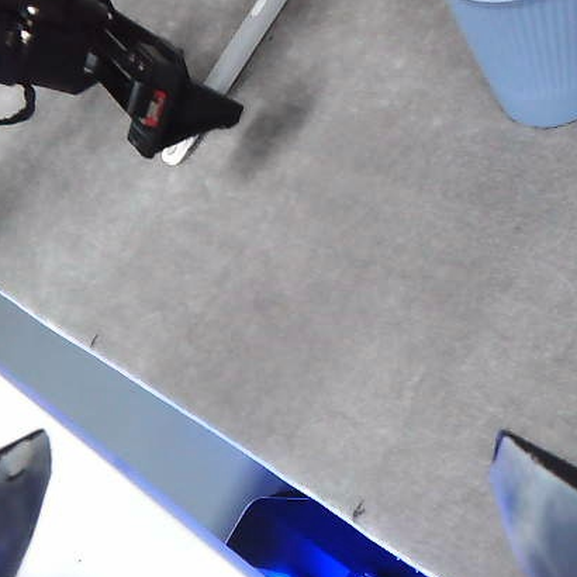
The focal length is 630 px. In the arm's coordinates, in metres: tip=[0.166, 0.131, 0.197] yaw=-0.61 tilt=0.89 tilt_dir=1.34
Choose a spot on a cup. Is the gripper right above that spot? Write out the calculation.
Cup: pixel (539, 49)
Where the gripper would land: (445, 540)
Gap right in the image ≈ 0.075 m
Gap up in the image ≈ 0.183 m
Image right, in the arm's axes = (cos(yaw), sin(yaw)) = (cos(-0.61), sin(-0.61)) = (0.820, -0.573)
Image up, in the arm's axes = (-sin(yaw), cos(yaw)) = (0.573, 0.820)
Move = gap right · image right + gap up · image up = 0.075 · (0.820, -0.573) + 0.183 · (0.573, 0.820) = (0.166, 0.107) m
New position = tip + move = (0.166, 0.131) + (0.166, 0.107) = (0.332, 0.238) m
Length of the move = √(0.166² + 0.107²) = 0.197 m
Lined up (within 0.02 m)? 0.197 ≥ 0.02, so no
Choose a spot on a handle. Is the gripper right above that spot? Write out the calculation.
Handle: pixel (252, 30)
Where the gripper would land: (445, 540)
Gap right in the image ≈ -0.089 m
Gap up in the image ≈ 0.331 m
Image right, in the arm's axes = (cos(yaw), sin(yaw)) = (cos(-0.61), sin(-0.61)) = (0.820, -0.573)
Image up, in the arm's axes = (-sin(yaw), cos(yaw)) = (0.573, 0.820)
Move = gap right · image right + gap up · image up = -0.089 · (0.820, -0.573) + 0.331 · (0.573, 0.820) = (0.117, 0.322) m
New position = tip + move = (0.166, 0.131) + (0.117, 0.322) = (0.283, 0.453) m
Length of the move = √(0.117² + 0.322²) = 0.343 m
Lined up (within 0.02 m)? 0.343 ≥ 0.02, so no
